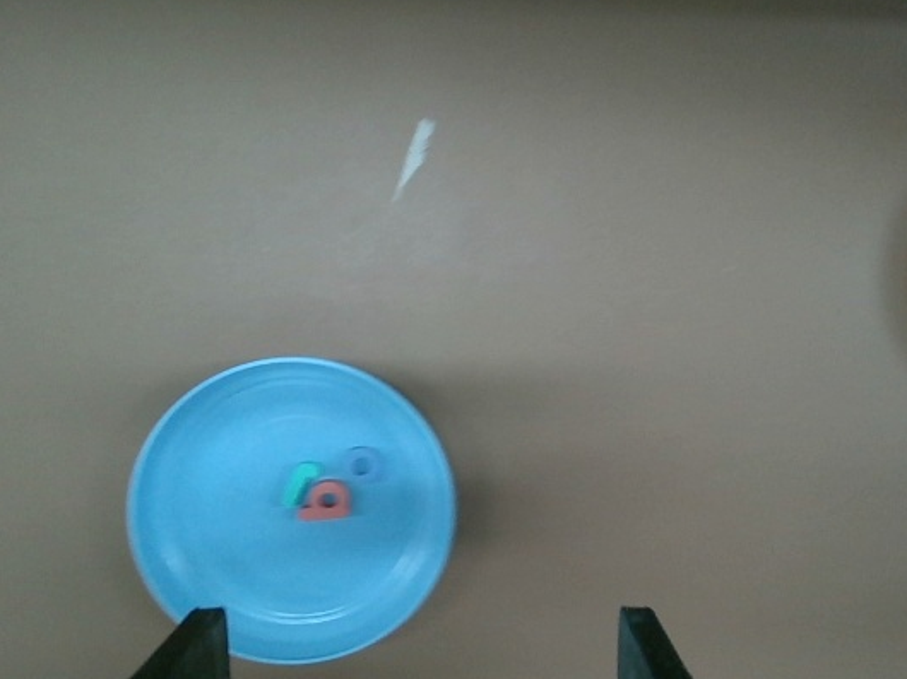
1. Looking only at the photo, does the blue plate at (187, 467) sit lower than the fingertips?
no
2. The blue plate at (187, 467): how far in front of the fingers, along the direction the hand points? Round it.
approximately 10 inches
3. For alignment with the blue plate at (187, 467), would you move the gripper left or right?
left
